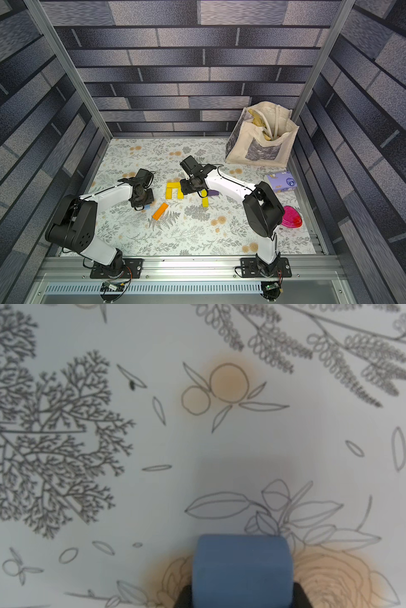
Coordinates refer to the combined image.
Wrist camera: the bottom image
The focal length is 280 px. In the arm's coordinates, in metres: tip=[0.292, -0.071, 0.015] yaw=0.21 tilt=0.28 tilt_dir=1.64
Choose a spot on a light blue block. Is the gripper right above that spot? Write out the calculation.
Light blue block: at (242, 601)
Where the gripper would land: (237, 597)
Offset right in the picture ≈ 0.001 m
Offset up in the picture ≈ 0.011 m
Picture right, in the arm's axes = (cos(yaw), sin(yaw)) = (cos(0.21), sin(0.21)) = (0.978, 0.208)
Picture up, in the arm's axes = (-sin(yaw), cos(yaw)) = (-0.208, 0.978)
Move = offset right × picture right + offset up × picture up = 0.001 × (0.978, 0.208) + 0.011 × (-0.208, 0.978) = (-0.001, 0.011) m
Goal = tip + move = (0.292, -0.071) + (-0.001, 0.011) = (0.291, -0.060) m
Distance to move = √((-0.001)² + 0.011²) = 0.011 m
Lined up (within 0.02 m)? 0.011 < 0.02, so yes
